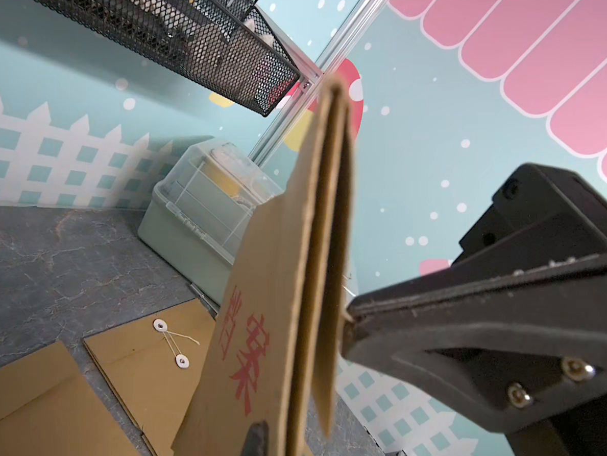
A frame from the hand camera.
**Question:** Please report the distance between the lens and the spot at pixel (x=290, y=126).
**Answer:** 905 mm

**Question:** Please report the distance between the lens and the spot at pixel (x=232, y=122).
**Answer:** 789 mm

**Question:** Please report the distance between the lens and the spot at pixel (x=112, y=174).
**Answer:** 631 mm

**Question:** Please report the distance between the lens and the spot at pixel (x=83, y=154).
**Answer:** 559 mm

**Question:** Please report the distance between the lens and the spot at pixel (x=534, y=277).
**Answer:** 106 mm

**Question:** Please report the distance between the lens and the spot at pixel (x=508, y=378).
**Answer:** 118 mm

